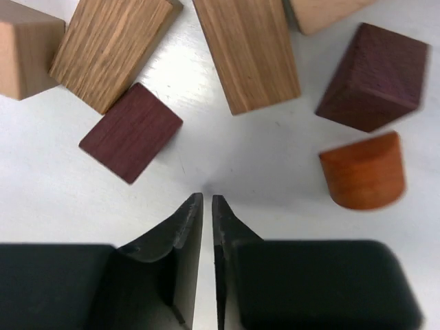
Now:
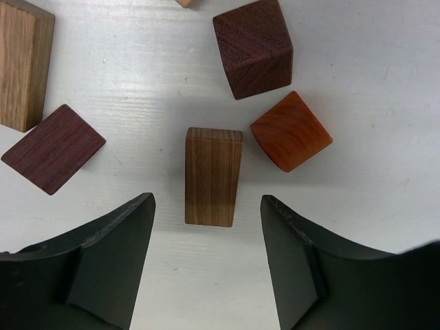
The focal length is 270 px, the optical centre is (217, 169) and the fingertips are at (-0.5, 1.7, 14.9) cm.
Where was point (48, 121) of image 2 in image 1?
[123, 101]
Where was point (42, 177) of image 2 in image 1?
[121, 165]
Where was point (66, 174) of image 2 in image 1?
[144, 160]
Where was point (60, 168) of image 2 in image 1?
[137, 153]
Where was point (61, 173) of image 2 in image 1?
[139, 159]
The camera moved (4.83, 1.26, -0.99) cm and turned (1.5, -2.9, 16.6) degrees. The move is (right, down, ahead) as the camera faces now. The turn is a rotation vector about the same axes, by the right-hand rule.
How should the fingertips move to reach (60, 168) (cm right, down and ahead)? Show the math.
Match in image 1: (137, 153)
Lens distortion: small
Corrected for the turn = (137, 153) rotated by (-1.5, 2.9, -16.6) degrees = (151, 181)
Disparity in x = 151 - 60 = 91 px
Pixels from centre = 151 - 217 = -66 px
Depth = (focal length * move right - pixels from centre * move ahead) / disparity = (270 * 4.83 - (-66) * (-0.99)) / 91 = (1304.1 - 65.34) / 91 = 1238.76 / 91 = 13.6 cm
Right of the camera ≈ -8.1 cm
Down from the camera ≈ -0.1 cm
From the fingertips = (right, down, depth) - fingertips = (-8.1, -0.1, 13.6) - (-0.5, 1.7, 14.9) = (-7.6, -1.8, -1.3) cm
Between the fingers? no
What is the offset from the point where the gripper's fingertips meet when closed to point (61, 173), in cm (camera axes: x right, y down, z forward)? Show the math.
Match in image 1: (139, 159)
Lens distortion: small
Corrected for the turn = (139, 159) rotated by (-1.5, 2.9, -16.6) degrees = (155, 187)
Disparity in x = 155 - 61 = 94 px
Pixels from centre = 155 - 217 = -62 px
Depth = (focal length * move right - pixels from centre * move ahead) / disparity = (270 * 4.83 - (-62) * (-0.99)) / 94 = (1304.1 - 61.38) / 94 = 1242.72 / 94 = 13.2 cm
Right of the camera = (x - centre x) * depth / focal length = (61 - 217) * 13.2 / 270 = -7.6 cm
Down from the camera = (y - centre y) * depth / focal length = (173 - 169) * 13.2 / 270 = 0.2 cm
From the fingertips = (right, down, depth) - fingertips = (-7.6, 0.2, 13.2) - (-0.5, 1.7, 14.9) = (-7.1, -1.5, -1.7) cm
Between the fingers? no
